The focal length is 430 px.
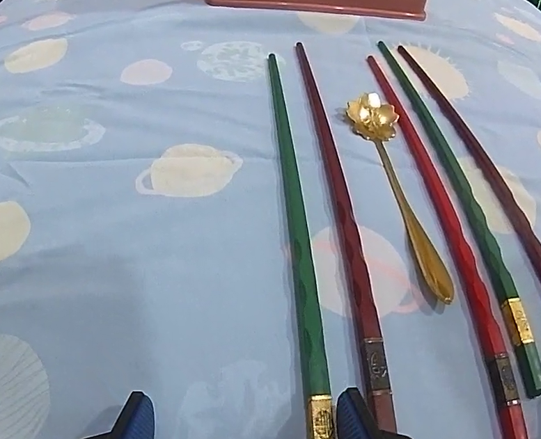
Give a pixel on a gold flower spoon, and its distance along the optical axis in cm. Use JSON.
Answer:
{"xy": [402, 189], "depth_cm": 18.8}

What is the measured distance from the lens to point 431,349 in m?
0.139

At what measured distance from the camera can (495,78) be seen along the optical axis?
0.274 m

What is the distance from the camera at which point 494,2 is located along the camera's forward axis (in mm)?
430

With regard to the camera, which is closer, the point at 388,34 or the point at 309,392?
the point at 309,392

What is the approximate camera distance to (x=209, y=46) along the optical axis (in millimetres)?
253

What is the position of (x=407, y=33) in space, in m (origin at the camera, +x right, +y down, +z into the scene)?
(0.104, -0.145, 0.294)

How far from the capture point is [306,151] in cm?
19.6

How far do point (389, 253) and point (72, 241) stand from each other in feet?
0.406

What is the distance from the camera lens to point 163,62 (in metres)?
0.237

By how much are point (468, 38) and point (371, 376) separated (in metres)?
0.310

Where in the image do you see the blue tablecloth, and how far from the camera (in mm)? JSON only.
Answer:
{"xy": [75, 251], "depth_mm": 150}

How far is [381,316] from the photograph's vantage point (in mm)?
146

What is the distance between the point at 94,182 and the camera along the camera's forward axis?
0.173 m

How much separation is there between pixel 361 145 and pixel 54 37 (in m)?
0.223

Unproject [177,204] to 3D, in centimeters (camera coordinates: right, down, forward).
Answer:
(-3.7, -0.6, 16.9)

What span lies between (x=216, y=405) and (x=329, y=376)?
38 mm

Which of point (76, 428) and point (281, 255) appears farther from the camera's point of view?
point (281, 255)

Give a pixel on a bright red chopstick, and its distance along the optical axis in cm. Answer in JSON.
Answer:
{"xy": [464, 251], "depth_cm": 16.4}

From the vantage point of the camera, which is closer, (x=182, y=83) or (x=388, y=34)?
(x=182, y=83)

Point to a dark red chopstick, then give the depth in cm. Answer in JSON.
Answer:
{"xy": [343, 223], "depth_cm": 16.9}
